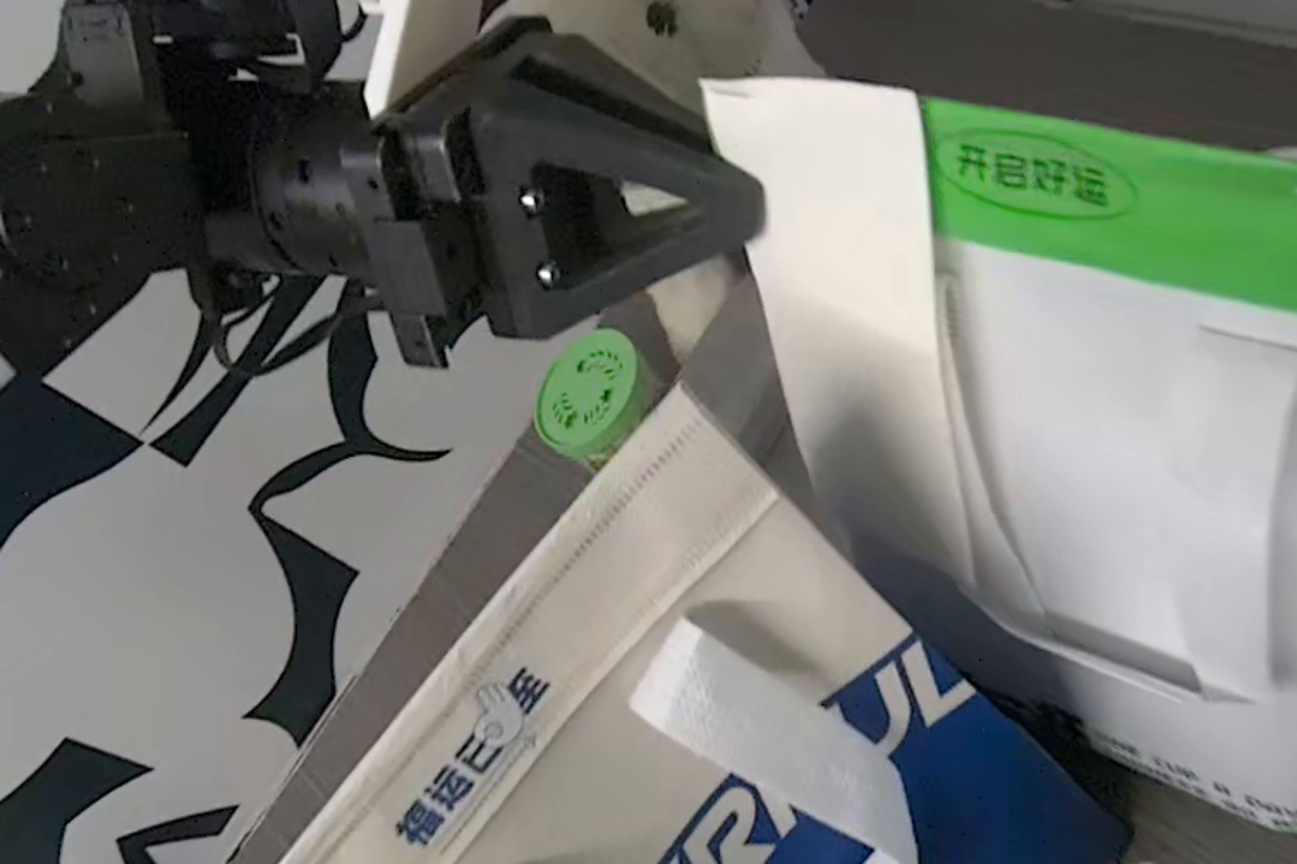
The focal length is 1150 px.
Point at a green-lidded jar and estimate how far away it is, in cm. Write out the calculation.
Position in the image: (591, 407)
Edge pixels: (554, 451), (631, 343)
Size in pixels = sqrt((631 - 554)^2 + (451 - 343)^2) = 133 px
Actual size: about 6.6 cm
Distance = focal length * actual size / size in pixels = 1150 * 6.6 / 133 = 57.1 cm
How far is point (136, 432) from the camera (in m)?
0.630
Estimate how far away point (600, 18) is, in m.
0.473
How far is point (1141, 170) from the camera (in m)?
0.229
